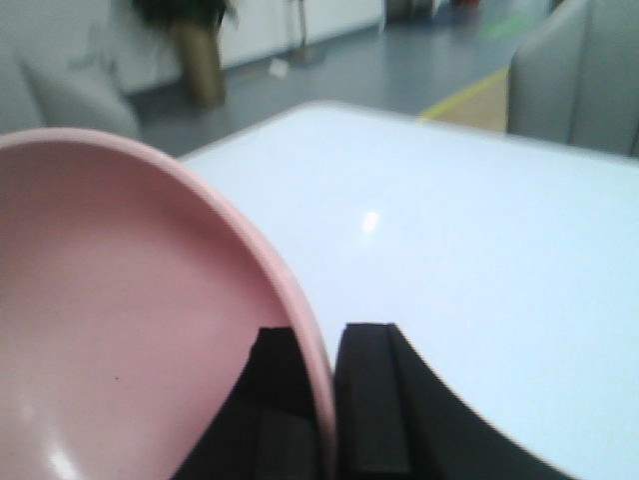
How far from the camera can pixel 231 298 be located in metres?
0.138

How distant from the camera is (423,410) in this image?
8.0 centimetres

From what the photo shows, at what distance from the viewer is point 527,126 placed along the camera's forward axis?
0.968 meters

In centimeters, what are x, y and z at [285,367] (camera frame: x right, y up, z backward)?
(-0.6, -2.8, -9.8)

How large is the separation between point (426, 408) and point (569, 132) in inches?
40.67

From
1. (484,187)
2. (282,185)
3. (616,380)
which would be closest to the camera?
(616,380)

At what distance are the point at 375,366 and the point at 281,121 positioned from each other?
2.179ft

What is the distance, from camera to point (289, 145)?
2.163 feet

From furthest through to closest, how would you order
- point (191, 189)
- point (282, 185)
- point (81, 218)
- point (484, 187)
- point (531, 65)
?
point (531, 65) > point (282, 185) > point (484, 187) > point (81, 218) > point (191, 189)

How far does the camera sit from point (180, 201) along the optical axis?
0.124 meters

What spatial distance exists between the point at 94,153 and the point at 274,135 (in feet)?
1.921

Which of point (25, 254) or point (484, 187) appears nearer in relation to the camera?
point (25, 254)

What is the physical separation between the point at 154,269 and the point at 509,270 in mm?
339

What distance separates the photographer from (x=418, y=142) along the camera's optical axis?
25.06 inches

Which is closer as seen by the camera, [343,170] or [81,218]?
[81,218]

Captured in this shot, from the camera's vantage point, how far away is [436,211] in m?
0.494

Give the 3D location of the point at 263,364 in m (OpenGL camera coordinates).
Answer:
(-0.011, -0.028, -0.100)

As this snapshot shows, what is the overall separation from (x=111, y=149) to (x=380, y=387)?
79mm

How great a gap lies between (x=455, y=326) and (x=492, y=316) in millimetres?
30

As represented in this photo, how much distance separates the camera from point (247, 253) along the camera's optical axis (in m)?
0.121

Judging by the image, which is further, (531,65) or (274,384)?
(531,65)

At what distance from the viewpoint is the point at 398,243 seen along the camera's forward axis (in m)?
0.454

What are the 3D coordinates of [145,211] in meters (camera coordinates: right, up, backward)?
(-0.046, 0.005, -0.132)
